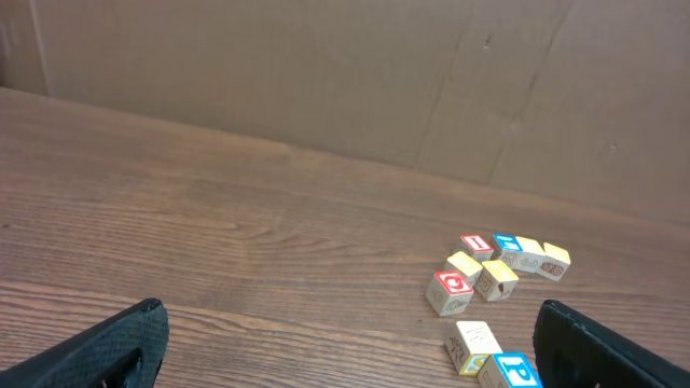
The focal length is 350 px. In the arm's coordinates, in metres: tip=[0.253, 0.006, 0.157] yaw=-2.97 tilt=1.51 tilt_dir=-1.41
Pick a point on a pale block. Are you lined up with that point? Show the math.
Pale block: pixel (497, 281)
Where the gripper would land if lowered straight down: below the image
Offset right in the image ≈ 0.191 m
Offset up in the image ≈ 0.200 m
Image right, in the arm's axes = (cos(yaw), sin(yaw)) = (cos(-2.97), sin(-2.97)) = (-0.985, -0.171)
Image up, in the arm's axes = (-sin(yaw), cos(yaw)) = (0.171, -0.985)
Move = offset right × image right + offset up × image up = 0.191 × (-0.985, -0.171) + 0.200 × (0.171, -0.985) = (-0.154, -0.230) m
New position = tip + move = (0.253, 0.006) + (-0.154, -0.230) = (0.099, -0.224) m
Distance to move = √((-0.154)² + (-0.230)²) = 0.277 m
Lined up (within 0.02 m)? 0.277 ≥ 0.02, so no
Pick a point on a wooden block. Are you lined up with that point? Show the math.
Wooden block: pixel (470, 341)
Where the gripper would land if lowered straight down: below the image
Offset right in the image ≈ 0.135 m
Offset up in the image ≈ 0.120 m
Image right, in the arm's axes = (cos(yaw), sin(yaw)) = (cos(-2.97), sin(-2.97)) = (-0.985, -0.171)
Image up, in the arm's axes = (-sin(yaw), cos(yaw)) = (0.171, -0.985)
Move = offset right × image right + offset up × image up = 0.135 × (-0.985, -0.171) + 0.120 × (0.171, -0.985) = (-0.112, -0.141) m
New position = tip + move = (0.253, 0.006) + (-0.112, -0.141) = (0.141, -0.135) m
Distance to move = √((-0.112)² + (-0.141)²) = 0.180 m
Lined up (within 0.02 m)? 0.180 ≥ 0.02, so no
